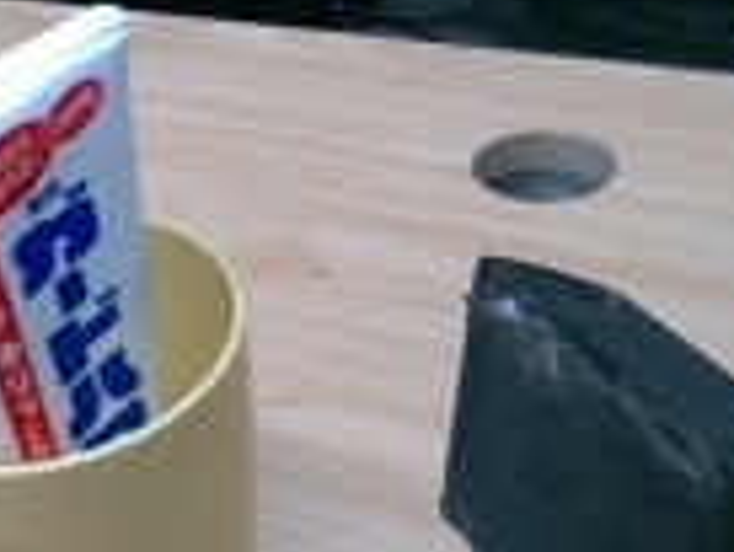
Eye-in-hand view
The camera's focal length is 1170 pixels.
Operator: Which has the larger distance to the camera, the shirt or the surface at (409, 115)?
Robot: I don't see the shirt anywhere in the frame.
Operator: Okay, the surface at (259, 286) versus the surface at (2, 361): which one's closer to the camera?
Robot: the surface at (2, 361)
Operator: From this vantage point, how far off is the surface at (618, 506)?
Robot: 8.7 cm
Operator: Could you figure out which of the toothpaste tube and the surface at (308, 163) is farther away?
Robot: the surface at (308, 163)
